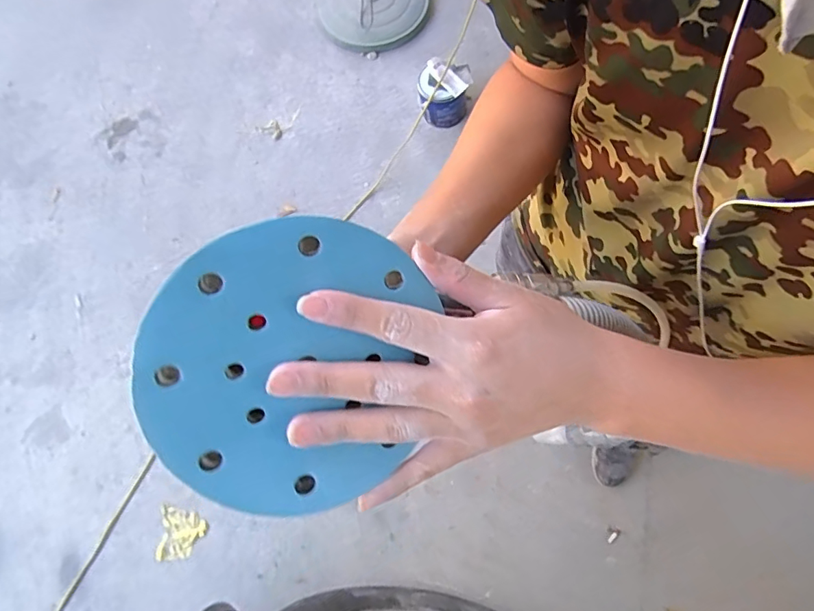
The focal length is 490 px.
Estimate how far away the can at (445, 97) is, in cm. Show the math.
Endpoints: (439, 57), (439, 128)
Physical size ~ 22.8 cm
Size in the image = 128 - 57 = 71 px
Distance = focal length * physical size / size in the image = 490 * 22.8 / 71 = 157.4 cm
